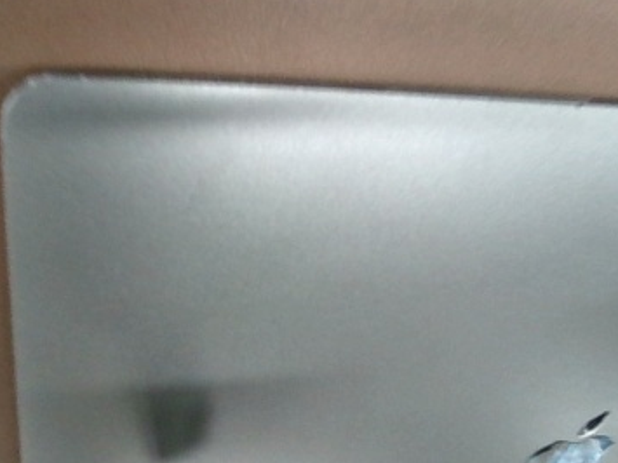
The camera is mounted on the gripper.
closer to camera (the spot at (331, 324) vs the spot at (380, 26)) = The spot at (380, 26)
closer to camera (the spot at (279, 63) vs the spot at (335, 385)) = The spot at (279, 63)
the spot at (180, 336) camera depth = 0.15 m
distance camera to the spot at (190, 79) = 0.13 m
